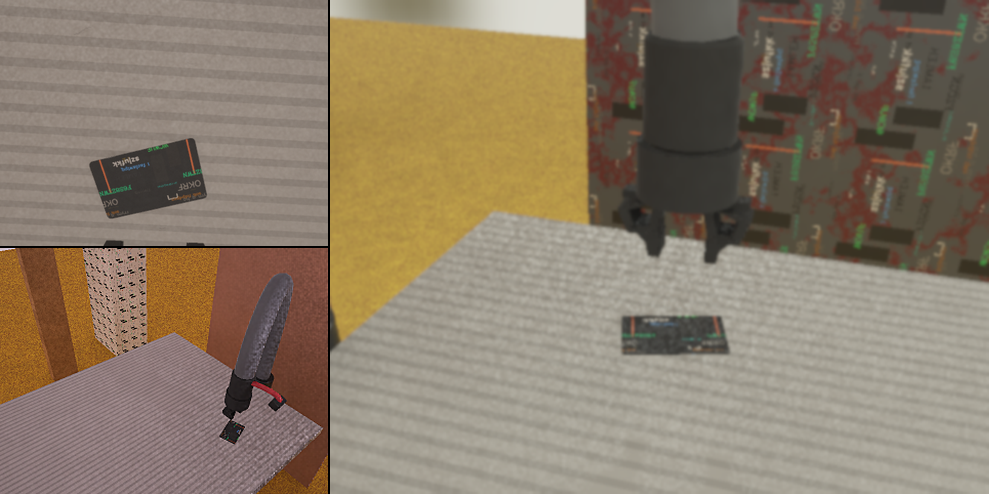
- Quick one: depth of the card @ 149,179? Measure in m. A rough figure will do. Leave out the unit.
= 0.22
- Estimate the camera's range to pixel 226,223. Measure in m. A rough figure will do. Leave out the unit.
= 0.23
- How far off is pixel 250,78 from whoever took this picture? Measure in m. A rough figure will do. Leave out the unit.
= 0.20
- What's the distance from my viewpoint to pixel 288,136? Measure in m. A rough figure will do. Leave out the unit.
= 0.21
- If you stretched a string from the card @ 149,179 straight to pixel 306,186, how long would it be? Measure in m. A rough figure will do. Leave out the unit.
= 0.13
- Please tell me the depth of pixel 306,186 as seen from the camera. Measure in m. A rough figure will do. Leave out the unit.
= 0.22
- Guess how far pixel 164,182 is from the lens. Measure in m. A rough figure will do. Leave out the unit.
= 0.22
- depth from camera for pixel 8,218
Measure in m. A rough figure will do. Leave out the unit.
= 0.23
